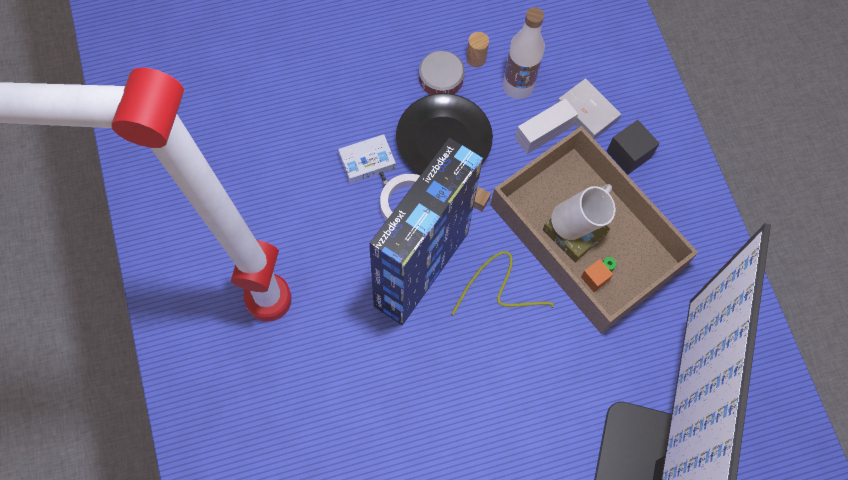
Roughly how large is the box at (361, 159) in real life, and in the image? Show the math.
Physical span ≈ 8.8 cm
Edges: (344, 166), (390, 150)
Apparent span = √((390 − 344)² + (166 − 150)²) = 49 px
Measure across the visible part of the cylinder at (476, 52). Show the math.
Physical span ≈ 6.4 cm
Edges: (475, 66), (479, 32)
Apparent span = √((479 − 475)² + (66 − 32)²) = 34 px
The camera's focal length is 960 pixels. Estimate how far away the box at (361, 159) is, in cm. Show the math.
Distance = focal length × physical span / apparent span = 960 × 8.8 / 49 = 172.4 cm
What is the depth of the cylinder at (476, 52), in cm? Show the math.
Distance = focal length × physical span / apparent span = 960 × 6.4 / 34 = 180.7 cm
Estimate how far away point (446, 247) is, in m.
1.583
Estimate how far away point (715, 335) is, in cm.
134.9
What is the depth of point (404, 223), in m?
1.376
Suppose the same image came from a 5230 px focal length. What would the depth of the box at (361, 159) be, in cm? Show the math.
Distance = focal length × physical span / apparent span = 5230 × 8.8 / 49 = 939.3 cm
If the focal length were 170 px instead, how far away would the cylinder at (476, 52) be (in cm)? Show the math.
Distance = focal length × physical span / apparent span = 170 × 6.4 / 34 = 32.0 cm
